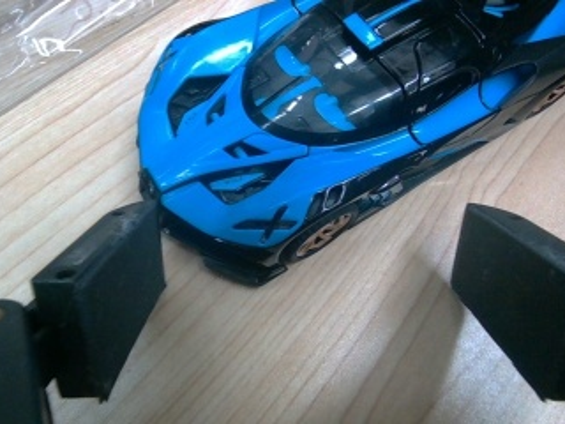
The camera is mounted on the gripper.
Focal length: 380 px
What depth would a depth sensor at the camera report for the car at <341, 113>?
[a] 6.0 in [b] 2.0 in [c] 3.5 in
c
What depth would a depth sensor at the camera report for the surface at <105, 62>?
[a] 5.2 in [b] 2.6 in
a
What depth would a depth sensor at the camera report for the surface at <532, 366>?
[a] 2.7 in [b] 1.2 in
a
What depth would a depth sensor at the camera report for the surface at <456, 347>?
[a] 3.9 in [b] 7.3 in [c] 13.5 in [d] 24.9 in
a
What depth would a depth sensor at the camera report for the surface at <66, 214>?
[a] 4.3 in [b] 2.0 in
a
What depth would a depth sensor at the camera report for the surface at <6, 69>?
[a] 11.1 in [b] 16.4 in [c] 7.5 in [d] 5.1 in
d
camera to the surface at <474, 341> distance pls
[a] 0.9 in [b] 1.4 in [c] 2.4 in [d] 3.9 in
d
